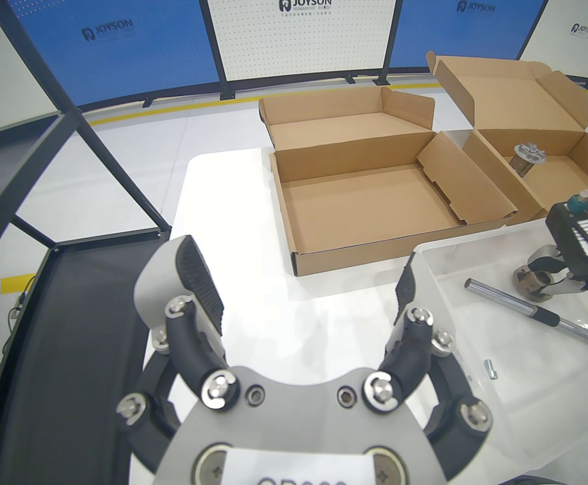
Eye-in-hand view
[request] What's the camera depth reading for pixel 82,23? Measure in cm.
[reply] ~116.2 centimetres
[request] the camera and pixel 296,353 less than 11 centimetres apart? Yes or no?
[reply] No
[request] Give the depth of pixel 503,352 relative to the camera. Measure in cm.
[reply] ~25.0 centimetres
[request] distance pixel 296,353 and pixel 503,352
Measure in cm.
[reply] ~25.6 centimetres
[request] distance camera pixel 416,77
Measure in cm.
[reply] ~176.5 centimetres
